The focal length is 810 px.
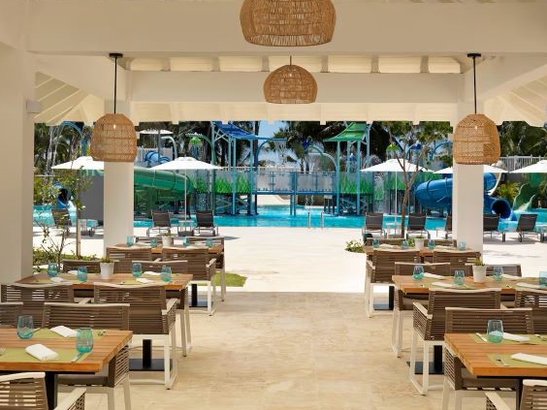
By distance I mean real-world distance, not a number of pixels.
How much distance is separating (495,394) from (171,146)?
135 ft

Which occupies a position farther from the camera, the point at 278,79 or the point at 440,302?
the point at 278,79

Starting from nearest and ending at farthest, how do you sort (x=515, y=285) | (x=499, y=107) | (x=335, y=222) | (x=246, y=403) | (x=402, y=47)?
(x=246, y=403) < (x=515, y=285) < (x=402, y=47) < (x=499, y=107) < (x=335, y=222)

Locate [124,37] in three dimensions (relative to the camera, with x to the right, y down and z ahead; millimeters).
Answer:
(-1654, -1866, 9007)

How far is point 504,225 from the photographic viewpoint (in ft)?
92.0

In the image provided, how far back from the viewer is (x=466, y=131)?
31.1 feet

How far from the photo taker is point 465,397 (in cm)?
653

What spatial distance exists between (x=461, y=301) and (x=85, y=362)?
3.36 metres

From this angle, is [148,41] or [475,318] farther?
[148,41]

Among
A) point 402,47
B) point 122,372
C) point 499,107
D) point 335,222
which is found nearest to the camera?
point 122,372

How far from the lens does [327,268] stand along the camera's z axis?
50.7ft

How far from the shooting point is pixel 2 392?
3590 millimetres

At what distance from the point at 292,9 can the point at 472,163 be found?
4.49 meters

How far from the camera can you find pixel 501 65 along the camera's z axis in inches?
461

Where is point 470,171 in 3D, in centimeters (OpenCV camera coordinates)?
(351, -60, 1430)

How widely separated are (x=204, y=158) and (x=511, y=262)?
2471 centimetres

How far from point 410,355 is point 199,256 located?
3685 mm

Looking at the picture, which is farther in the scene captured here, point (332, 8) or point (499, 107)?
point (499, 107)

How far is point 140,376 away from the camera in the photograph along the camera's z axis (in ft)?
23.2

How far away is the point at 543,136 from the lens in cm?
3864

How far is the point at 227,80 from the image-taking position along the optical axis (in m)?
14.0

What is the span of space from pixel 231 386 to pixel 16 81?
4.27 metres

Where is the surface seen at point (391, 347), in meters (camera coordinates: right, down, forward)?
(1.23, 1.49, 8.40)
